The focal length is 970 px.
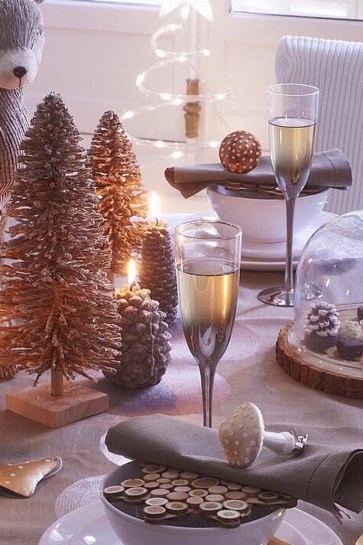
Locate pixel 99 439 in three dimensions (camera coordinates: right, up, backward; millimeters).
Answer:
(-83, -169, -979)

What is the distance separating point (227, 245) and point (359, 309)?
353 millimetres

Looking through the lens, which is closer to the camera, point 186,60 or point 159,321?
point 159,321

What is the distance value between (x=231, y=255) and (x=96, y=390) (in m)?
0.27

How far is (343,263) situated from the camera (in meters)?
1.21

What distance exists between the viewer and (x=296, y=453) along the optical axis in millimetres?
746

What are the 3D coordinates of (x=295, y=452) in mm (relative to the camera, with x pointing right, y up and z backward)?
(88, -139, -746)

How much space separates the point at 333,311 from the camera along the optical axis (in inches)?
45.4

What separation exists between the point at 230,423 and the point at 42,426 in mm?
343

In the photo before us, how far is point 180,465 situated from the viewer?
0.73 m

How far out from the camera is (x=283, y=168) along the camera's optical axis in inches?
51.7

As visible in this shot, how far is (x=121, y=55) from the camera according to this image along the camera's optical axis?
408 cm

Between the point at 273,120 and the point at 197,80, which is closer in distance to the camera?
the point at 273,120

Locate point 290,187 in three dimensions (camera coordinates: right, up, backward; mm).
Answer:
(149, 116, -1323)

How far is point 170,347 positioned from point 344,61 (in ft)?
3.91

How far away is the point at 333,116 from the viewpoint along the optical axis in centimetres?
213

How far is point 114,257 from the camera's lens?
1392 millimetres

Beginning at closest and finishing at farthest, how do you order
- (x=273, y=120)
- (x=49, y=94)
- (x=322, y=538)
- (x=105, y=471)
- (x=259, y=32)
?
1. (x=322, y=538)
2. (x=105, y=471)
3. (x=49, y=94)
4. (x=273, y=120)
5. (x=259, y=32)

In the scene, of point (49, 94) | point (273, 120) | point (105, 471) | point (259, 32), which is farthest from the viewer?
point (259, 32)

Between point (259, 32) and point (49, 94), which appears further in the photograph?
point (259, 32)

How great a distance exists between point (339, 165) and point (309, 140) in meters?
0.18

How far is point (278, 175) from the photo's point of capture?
4.34 ft

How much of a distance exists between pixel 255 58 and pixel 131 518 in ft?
11.3
